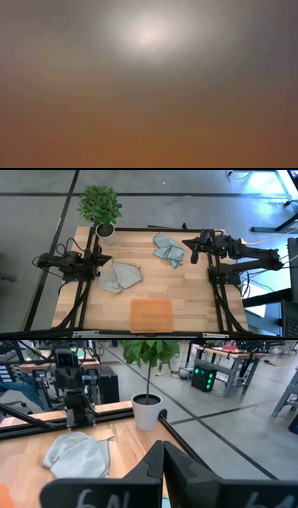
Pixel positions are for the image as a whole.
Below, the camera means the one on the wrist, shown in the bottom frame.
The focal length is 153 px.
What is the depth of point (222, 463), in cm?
163.8
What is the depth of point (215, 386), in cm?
374.4
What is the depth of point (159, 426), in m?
0.742
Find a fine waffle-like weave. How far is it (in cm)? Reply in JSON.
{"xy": [77, 455], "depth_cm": 51.1}
